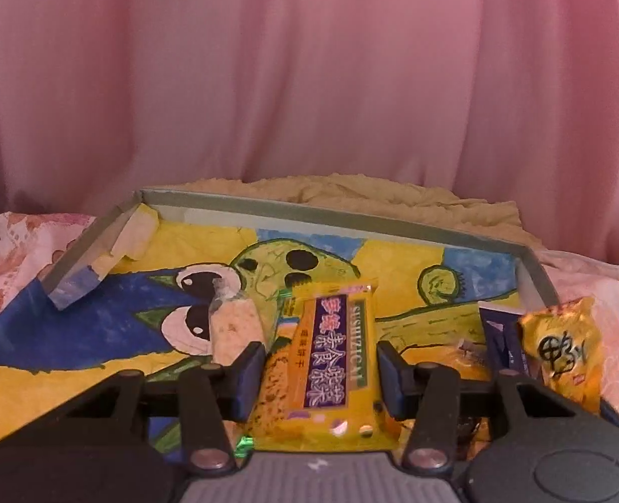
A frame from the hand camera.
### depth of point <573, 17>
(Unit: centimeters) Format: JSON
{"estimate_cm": 26.6}

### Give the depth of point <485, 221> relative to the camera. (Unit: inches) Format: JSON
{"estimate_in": 16.2}

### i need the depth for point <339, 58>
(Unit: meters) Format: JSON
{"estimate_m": 0.337}

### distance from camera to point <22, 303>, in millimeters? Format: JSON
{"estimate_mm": 185}

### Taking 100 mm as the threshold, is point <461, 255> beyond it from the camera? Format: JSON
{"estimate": true}

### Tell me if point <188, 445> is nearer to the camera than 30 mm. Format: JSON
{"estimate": false}

